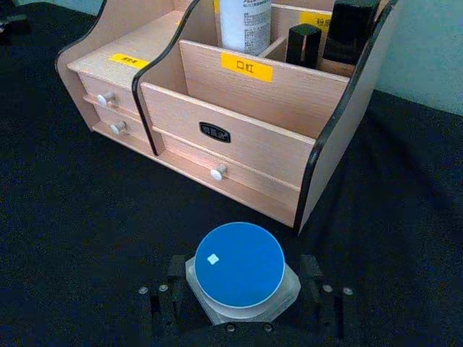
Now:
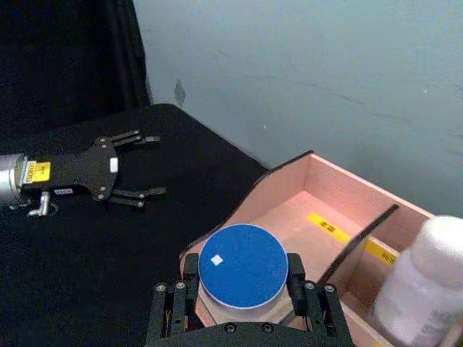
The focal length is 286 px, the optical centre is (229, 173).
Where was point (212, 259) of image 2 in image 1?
moved
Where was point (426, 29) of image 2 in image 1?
out of view
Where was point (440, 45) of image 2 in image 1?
out of view
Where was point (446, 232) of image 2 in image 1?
out of view
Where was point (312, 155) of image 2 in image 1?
out of view
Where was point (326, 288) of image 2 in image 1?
on the gripper
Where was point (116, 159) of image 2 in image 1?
out of view
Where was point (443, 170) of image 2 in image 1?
out of view
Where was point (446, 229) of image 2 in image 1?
out of view
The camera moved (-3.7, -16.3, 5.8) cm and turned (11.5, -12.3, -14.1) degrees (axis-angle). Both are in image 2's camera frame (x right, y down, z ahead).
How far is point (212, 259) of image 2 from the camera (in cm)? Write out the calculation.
In image 1: it moved, so can't triangulate
Estimated depth ~ 15.0 cm
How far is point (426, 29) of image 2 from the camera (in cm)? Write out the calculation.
In image 1: out of view, so can't triangulate
Estimated depth ~ 26.7 cm
